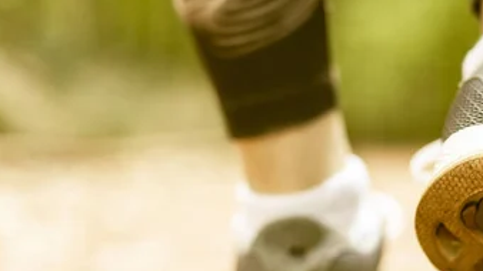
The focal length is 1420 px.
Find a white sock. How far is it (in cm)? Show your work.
Location: (316, 206)
Endpoints: (235, 214), (373, 203)
Apparent span = √((373 − 235)² + (214 − 203)²) = 138 px
Physical span ≈ 7.3 cm
Depth = focal length × physical span ÷ apparent span = 1420 × 7.3 ÷ 138 = 75.1 cm
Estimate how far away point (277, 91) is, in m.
0.71
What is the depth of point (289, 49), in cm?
71.6
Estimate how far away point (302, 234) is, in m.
0.73
